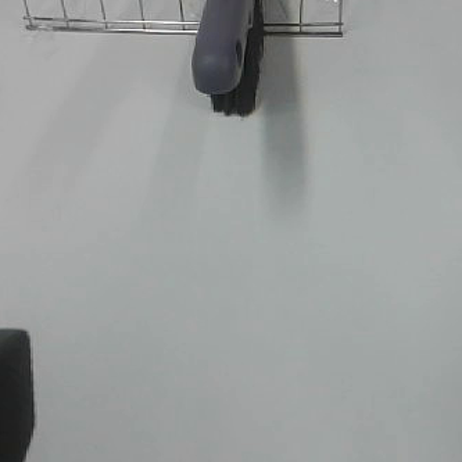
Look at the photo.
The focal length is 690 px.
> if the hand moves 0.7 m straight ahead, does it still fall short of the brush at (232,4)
no
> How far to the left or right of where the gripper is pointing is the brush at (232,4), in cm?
left: 1.3
